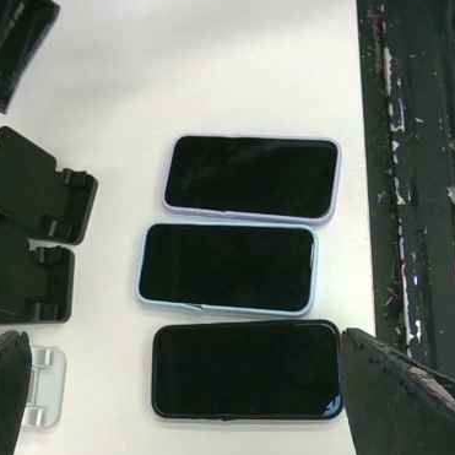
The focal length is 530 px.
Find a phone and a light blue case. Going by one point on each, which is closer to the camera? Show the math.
Phone: at (237, 372), depth ≈ 41.6 cm
Light blue case: at (168, 222), depth ≈ 47.6 cm
Depths: 41.6 < 47.6
Answer: phone
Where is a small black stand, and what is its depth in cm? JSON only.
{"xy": [34, 198], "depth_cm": 46.6}
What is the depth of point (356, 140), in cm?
44.8
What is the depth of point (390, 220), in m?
0.424
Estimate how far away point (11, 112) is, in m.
0.567
